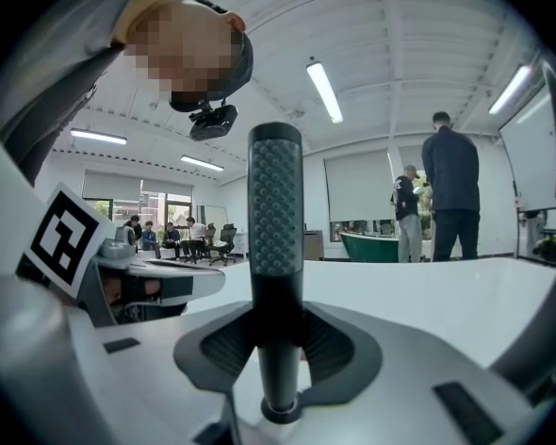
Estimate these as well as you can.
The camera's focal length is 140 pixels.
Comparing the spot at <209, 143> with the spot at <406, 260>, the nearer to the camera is the spot at <406, 260>.
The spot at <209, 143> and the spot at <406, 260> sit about 4.4 meters from each other.
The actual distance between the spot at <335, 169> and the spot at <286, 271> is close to 3.6 meters.
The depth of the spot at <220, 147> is 3.1 meters.
